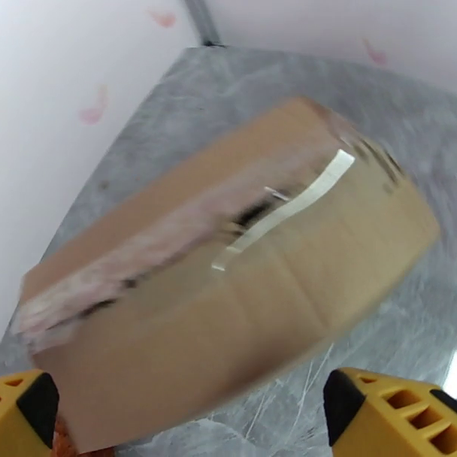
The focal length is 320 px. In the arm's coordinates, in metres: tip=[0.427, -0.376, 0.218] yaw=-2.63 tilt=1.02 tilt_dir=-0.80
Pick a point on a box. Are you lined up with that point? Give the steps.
Box: at (265, 245)
Where the gripper would land if lowered straight down: (234, 389)
Gap right in the image ≈ 0.018 m
Gap up in the image ≈ 0.065 m
Image right, in the arm's axes = (cos(yaw), sin(yaw)) = (cos(-2.63), sin(-2.63)) = (-0.872, -0.490)
Image up, in the arm's axes = (-sin(yaw), cos(yaw)) = (0.490, -0.872)
Move = gap right * image right + gap up * image up = 0.018 * (-0.872, -0.490) + 0.065 * (0.490, -0.872) = (0.016, -0.066) m
Goal = tip + move = (0.427, -0.376) + (0.016, -0.066) = (0.443, -0.442) m
Length of the move = sqrt(0.016^2 + (-0.066)^2) = 0.068 m
Lined up (within 0.02 m)? 0.068 >= 0.02, so no
